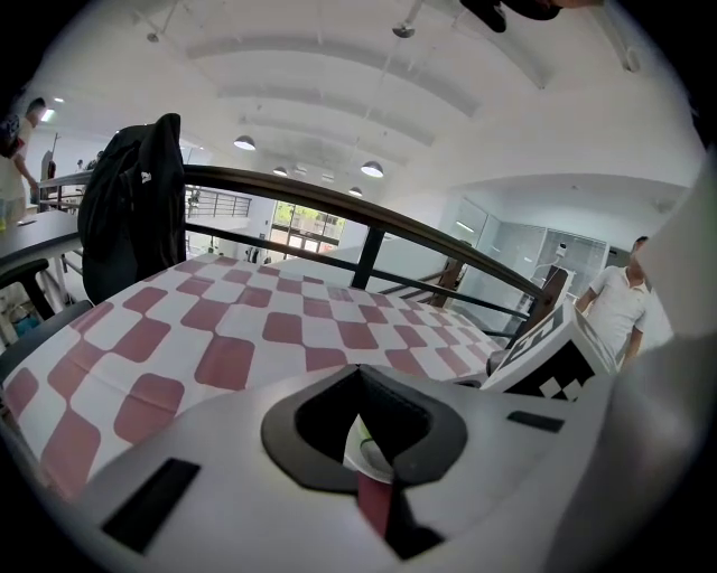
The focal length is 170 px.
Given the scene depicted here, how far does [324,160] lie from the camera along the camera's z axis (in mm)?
5160

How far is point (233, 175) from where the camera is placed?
1.407 feet

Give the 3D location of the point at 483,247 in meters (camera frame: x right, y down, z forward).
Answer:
(3.004, -0.935, 3.509)

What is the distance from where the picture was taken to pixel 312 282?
18.89 inches

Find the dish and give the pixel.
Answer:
[364,454]

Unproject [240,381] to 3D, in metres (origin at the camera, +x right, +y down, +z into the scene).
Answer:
(-0.133, 0.106, 0.152)

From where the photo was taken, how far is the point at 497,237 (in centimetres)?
338.9

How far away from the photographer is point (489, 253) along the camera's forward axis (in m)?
3.566

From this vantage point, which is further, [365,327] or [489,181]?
[489,181]

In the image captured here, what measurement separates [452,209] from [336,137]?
12.207 ft

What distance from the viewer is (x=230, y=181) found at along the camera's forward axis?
1.434 feet

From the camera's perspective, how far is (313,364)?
0.711 feet

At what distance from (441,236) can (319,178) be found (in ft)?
21.198

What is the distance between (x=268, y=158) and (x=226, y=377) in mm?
7491

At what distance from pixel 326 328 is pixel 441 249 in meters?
0.577

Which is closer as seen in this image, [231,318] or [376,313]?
[231,318]

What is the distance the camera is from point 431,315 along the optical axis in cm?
53.1

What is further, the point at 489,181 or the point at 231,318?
the point at 489,181
